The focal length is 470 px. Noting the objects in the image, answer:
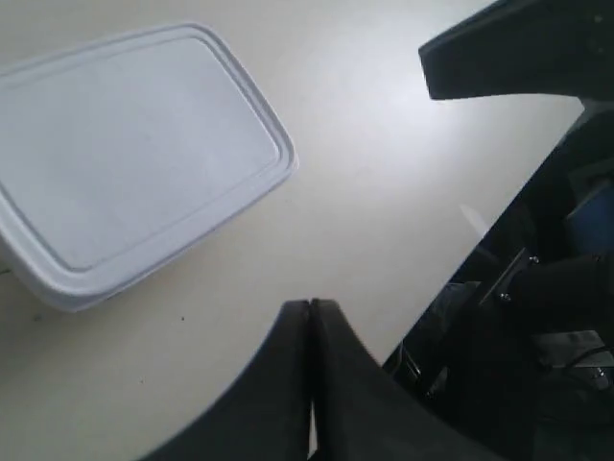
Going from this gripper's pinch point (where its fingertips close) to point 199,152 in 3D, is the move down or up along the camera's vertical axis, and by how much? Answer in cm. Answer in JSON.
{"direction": "up", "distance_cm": 6.8}

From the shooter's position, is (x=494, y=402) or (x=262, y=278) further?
(x=494, y=402)

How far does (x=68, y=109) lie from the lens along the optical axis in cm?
26.9

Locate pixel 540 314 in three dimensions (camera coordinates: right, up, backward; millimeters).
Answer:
(224, -100, -454)

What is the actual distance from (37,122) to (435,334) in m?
0.379

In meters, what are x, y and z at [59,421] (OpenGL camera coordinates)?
(-0.136, -0.118, -0.265)

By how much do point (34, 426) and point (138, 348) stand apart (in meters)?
0.066

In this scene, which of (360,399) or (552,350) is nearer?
(360,399)

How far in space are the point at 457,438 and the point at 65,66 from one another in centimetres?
29.0

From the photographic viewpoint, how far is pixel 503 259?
542 millimetres

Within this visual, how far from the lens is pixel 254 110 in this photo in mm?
338

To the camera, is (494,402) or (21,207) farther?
(494,402)

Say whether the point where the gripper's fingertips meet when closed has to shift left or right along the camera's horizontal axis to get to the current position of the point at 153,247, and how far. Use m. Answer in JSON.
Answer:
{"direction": "left", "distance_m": 0.086}

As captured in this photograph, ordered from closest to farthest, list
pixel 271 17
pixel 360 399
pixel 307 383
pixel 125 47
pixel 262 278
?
pixel 360 399 < pixel 307 383 < pixel 125 47 < pixel 262 278 < pixel 271 17

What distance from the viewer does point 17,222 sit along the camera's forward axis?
0.236 meters

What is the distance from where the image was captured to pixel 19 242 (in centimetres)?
23.2

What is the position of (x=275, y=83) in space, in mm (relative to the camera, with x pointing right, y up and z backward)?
(-27, 116, -434)

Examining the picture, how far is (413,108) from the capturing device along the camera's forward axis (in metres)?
0.526

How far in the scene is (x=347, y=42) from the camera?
50.5 cm

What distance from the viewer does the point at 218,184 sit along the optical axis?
0.301 m

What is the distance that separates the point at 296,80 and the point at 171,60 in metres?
0.157

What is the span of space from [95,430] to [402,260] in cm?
28.0

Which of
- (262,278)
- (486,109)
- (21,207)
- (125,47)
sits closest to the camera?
(21,207)

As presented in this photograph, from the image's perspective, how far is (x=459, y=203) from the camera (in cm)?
51.1

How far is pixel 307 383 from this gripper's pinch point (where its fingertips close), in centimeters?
2.4

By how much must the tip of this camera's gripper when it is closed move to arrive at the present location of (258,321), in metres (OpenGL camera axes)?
(-0.036, -0.050, -0.227)

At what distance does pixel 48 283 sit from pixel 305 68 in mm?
313
